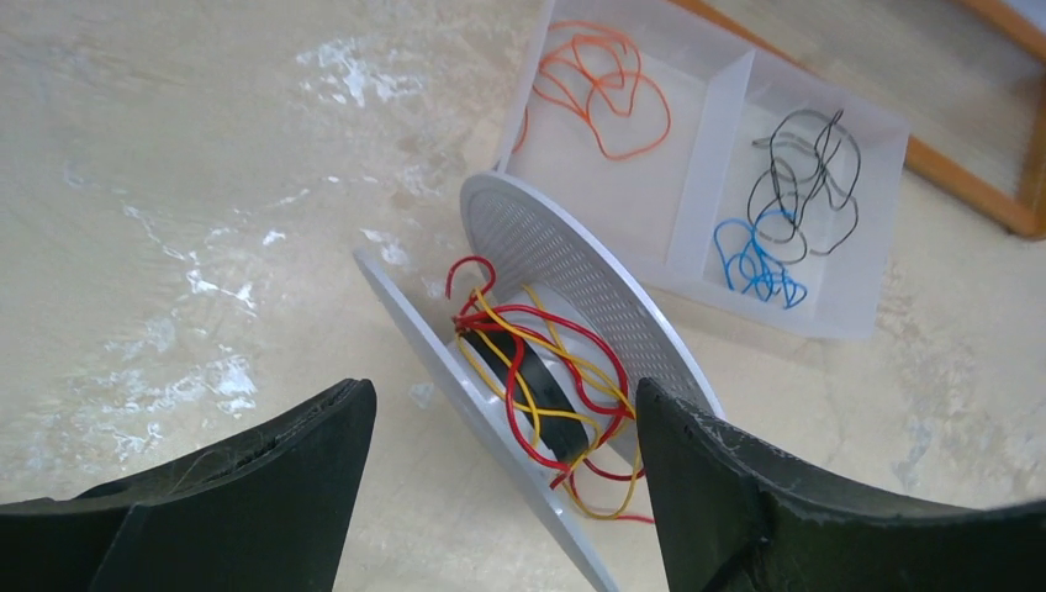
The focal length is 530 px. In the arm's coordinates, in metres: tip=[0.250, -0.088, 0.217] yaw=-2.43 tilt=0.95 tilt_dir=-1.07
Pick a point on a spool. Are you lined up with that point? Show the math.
Spool: at (547, 253)
Spot straight below the gripper: (476, 381)
Error right in the image ≈ 0.033 m
Error up in the image ≈ 0.051 m
Image right, in the arm's axes = (cos(yaw), sin(yaw)) = (cos(-2.43), sin(-2.43)) = (-0.757, -0.653)
Image up, in the arm's axes = (-sin(yaw), cos(yaw)) = (0.653, -0.757)
Move = error right · image right + error up · image up = 0.033 · (-0.757, -0.653) + 0.051 · (0.653, -0.757) = (0.008, -0.060) m
Target = tip + move = (0.250, -0.088) + (0.008, -0.060) = (0.258, -0.148) m
Distance to move = √(0.008² + (-0.060)²) = 0.061 m
Lined up (within 0.02 m)? 0.061 ≥ 0.02, so no
